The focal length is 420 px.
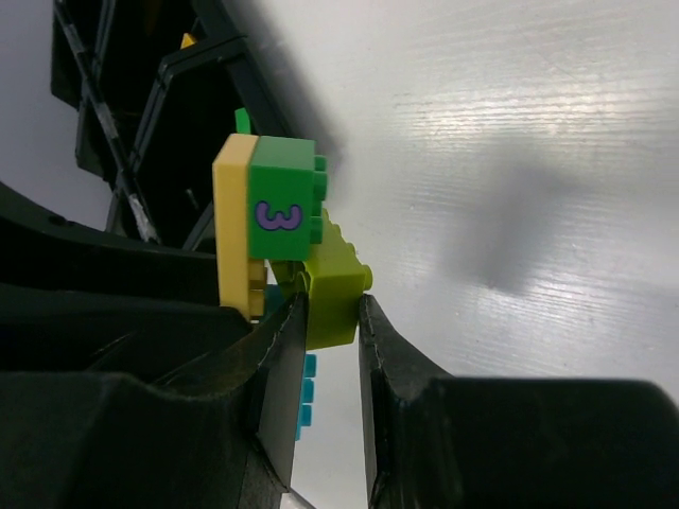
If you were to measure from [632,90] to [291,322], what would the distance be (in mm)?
184

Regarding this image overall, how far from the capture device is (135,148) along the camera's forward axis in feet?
1.260

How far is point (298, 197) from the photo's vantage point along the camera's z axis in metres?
0.128

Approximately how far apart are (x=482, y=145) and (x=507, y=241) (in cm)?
5.6

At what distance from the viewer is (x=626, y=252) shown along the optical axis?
0.197m

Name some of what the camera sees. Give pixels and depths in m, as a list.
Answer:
- green brick (284, 189): 0.126 m

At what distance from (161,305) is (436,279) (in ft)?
0.591

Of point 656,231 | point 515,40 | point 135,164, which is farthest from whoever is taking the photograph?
point 135,164

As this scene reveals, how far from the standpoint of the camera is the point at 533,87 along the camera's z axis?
0.213 metres

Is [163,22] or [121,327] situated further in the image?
[163,22]

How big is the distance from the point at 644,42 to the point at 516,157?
0.071m

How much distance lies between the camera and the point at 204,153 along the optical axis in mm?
411

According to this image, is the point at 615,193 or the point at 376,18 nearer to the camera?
the point at 615,193

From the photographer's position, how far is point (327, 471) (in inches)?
15.25

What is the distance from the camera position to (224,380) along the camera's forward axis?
7.4cm

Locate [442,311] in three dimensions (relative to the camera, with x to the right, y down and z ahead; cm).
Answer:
(6.3, 3.9, 27.5)

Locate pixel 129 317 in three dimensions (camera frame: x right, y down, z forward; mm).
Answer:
(-71, 21, 135)

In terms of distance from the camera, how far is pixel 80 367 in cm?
13.8
